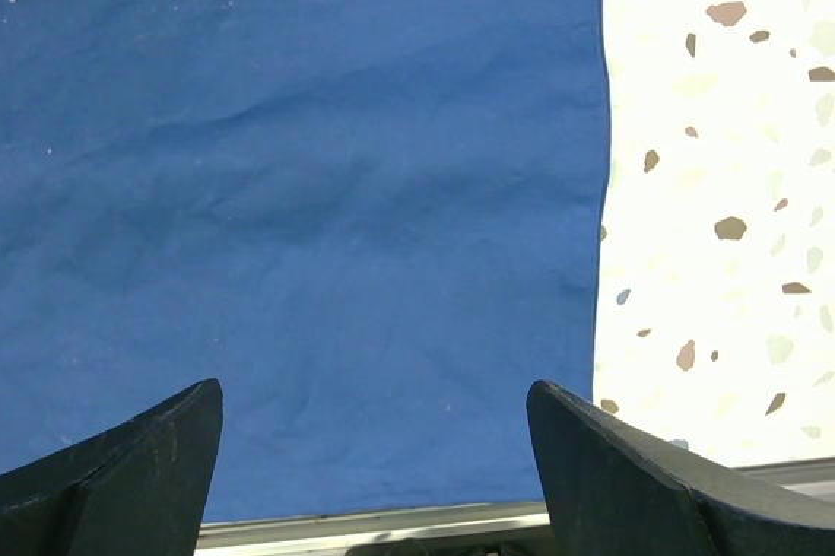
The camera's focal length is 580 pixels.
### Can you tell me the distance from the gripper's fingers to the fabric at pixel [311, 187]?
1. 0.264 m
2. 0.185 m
2. 0.185 m

